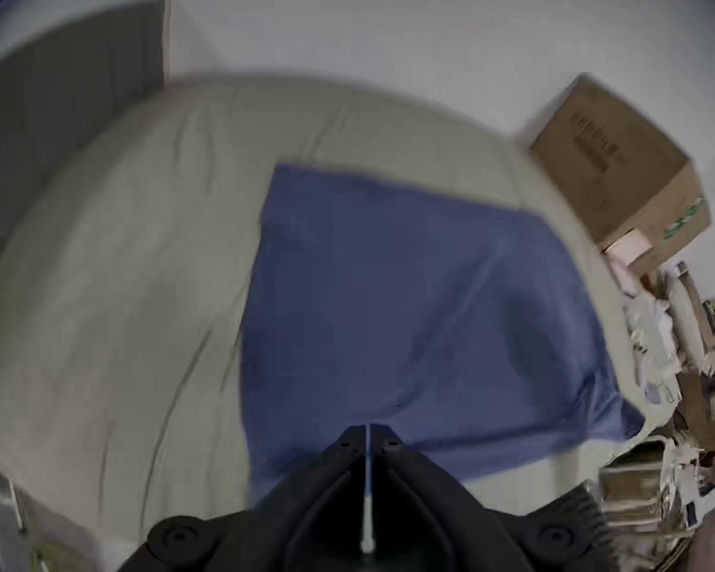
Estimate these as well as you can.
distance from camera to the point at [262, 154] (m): 0.41
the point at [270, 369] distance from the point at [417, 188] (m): 0.38
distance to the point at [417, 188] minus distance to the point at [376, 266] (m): 0.13
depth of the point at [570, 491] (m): 0.23
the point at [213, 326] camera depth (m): 0.24
